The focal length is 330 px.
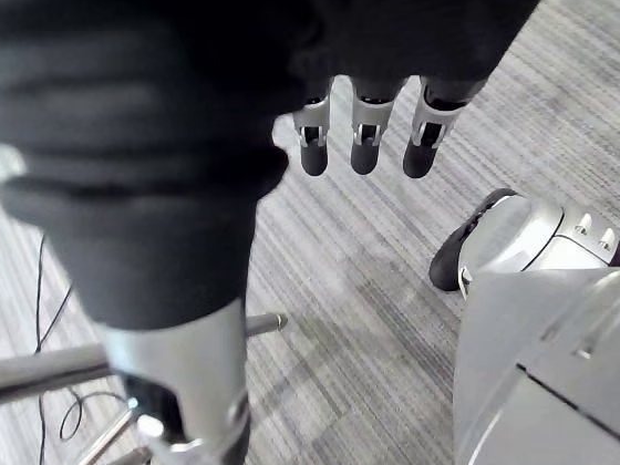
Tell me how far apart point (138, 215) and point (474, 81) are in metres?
0.089

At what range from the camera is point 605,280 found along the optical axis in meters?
0.157

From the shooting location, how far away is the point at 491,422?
15.1cm

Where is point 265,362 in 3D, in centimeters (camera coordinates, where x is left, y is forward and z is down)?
(8.8, 64.6, 25.4)

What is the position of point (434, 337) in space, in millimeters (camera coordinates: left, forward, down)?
(-206, 552, 174)

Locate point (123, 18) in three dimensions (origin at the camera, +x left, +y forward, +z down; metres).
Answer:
(0.029, 0.052, -0.033)

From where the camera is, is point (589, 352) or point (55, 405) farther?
point (55, 405)

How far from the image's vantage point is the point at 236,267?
0.307 feet

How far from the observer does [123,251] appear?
76 mm

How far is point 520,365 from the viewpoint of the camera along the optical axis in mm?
159

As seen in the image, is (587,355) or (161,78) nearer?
(161,78)

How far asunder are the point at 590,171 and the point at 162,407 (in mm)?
638

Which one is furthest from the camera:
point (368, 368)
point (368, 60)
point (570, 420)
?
point (368, 368)

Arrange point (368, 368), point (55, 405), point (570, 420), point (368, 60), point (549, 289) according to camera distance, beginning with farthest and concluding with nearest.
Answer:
1. point (55, 405)
2. point (368, 368)
3. point (549, 289)
4. point (570, 420)
5. point (368, 60)

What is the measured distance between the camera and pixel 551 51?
1.785 ft

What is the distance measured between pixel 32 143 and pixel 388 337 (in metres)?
0.581

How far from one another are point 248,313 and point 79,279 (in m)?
0.616

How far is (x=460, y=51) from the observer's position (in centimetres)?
7.2

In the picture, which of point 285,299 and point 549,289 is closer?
point 549,289

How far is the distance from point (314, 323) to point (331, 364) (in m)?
0.078

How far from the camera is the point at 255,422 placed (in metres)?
0.637

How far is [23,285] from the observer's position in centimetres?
99.0

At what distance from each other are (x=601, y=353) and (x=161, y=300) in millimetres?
166
